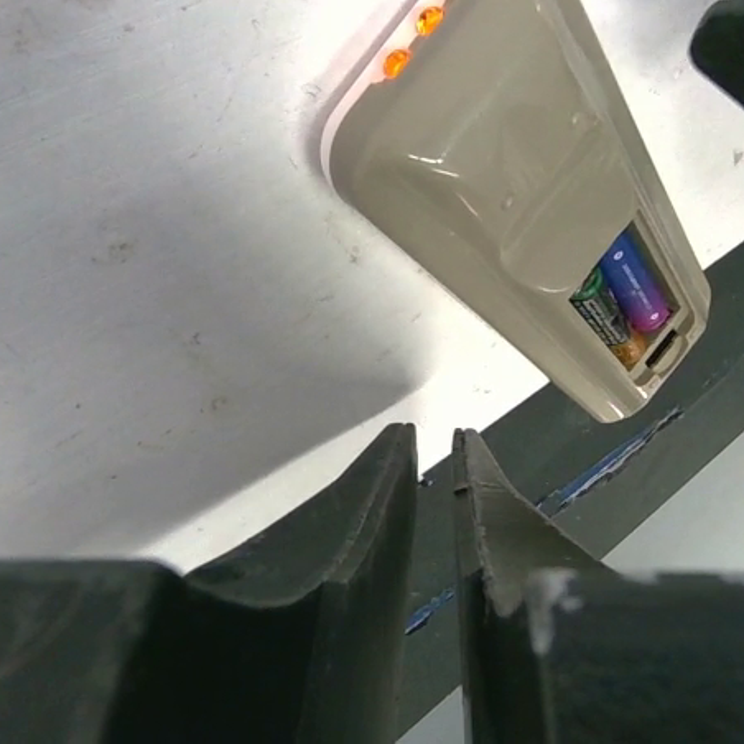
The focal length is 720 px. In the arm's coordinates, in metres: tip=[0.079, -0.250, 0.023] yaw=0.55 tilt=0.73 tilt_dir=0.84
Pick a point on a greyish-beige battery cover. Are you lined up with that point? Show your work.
Greyish-beige battery cover: pixel (484, 152)
Spot straight below the gripper: (388, 397)
Offset right in the image ≈ 0.013 m
Offset up in the image ≈ 0.059 m
Image right, in the arm's axes = (cos(yaw), sin(yaw)) = (cos(0.55), sin(0.55)) = (0.853, 0.523)
Image up, in the arm's axes = (-sin(yaw), cos(yaw)) = (-0.523, 0.853)
Move = offset right × image right + offset up × image up = 0.013 × (0.853, 0.523) + 0.059 × (-0.523, 0.853) = (-0.020, 0.057) m
Goal = tip + move = (0.079, -0.250) + (-0.020, 0.057) = (0.059, -0.193) m
Length of the move = √((-0.020)² + 0.057²) = 0.060 m
Lined up (within 0.02 m)? 0.060 ≥ 0.02, so no
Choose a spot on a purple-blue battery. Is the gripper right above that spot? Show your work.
Purple-blue battery: pixel (624, 270)
Spot straight below the gripper: (388, 397)
Offset right in the image ≈ 0.049 m
Offset up in the image ≈ 0.024 m
Image right, in the arm's axes = (cos(yaw), sin(yaw)) = (cos(0.55), sin(0.55)) = (0.853, 0.523)
Image up, in the arm's axes = (-sin(yaw), cos(yaw)) = (-0.523, 0.853)
Move = offset right × image right + offset up × image up = 0.049 × (0.853, 0.523) + 0.024 × (-0.523, 0.853) = (0.029, 0.046) m
Goal = tip + move = (0.079, -0.250) + (0.029, 0.046) = (0.108, -0.204) m
Length of the move = √(0.029² + 0.046²) = 0.054 m
Lined up (within 0.02 m)? 0.054 ≥ 0.02, so no
